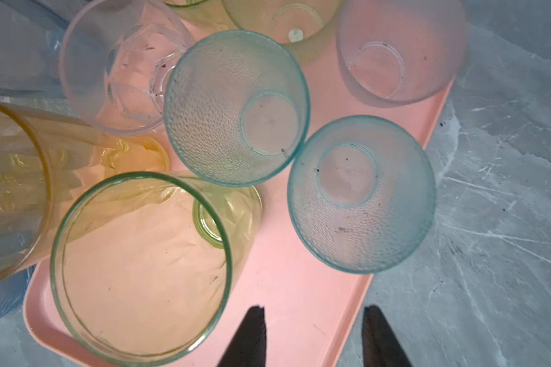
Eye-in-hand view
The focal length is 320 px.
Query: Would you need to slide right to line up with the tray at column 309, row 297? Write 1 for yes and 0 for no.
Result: 0
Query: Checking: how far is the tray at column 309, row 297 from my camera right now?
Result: 282 mm
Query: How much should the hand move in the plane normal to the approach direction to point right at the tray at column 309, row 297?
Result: left by 11 mm; down by 152 mm
